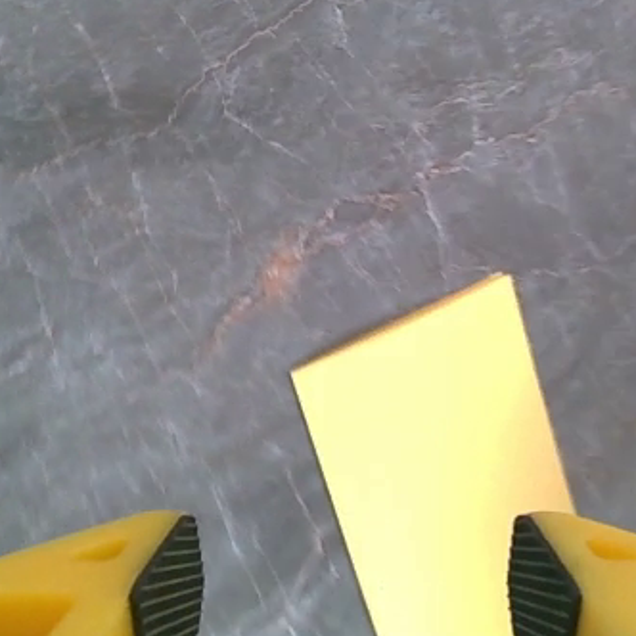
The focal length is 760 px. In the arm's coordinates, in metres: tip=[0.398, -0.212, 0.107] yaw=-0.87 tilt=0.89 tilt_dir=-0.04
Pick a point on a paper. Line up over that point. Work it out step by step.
Paper: at (441, 476)
Where the gripper would land: (85, 477)
Offset right in the picture: about 0.110 m
Offset up in the picture: about -0.008 m
Picture right, in the arm's axes = (cos(yaw), sin(yaw)) = (cos(-0.87), sin(-0.87)) = (0.645, -0.764)
Picture up, in the arm's axes = (-sin(yaw), cos(yaw)) = (0.764, 0.645)
Move = offset right * picture right + offset up * picture up = 0.110 * (0.645, -0.764) + (-0.008) * (0.764, 0.645) = (0.065, -0.089) m
Goal = tip + move = (0.398, -0.212) + (0.065, -0.089) = (0.463, -0.301) m
Length of the move = sqrt(0.065^2 + (-0.089)^2) = 0.110 m
Lined up before the move (within 0.02 m)? 0.110 >= 0.02, so no
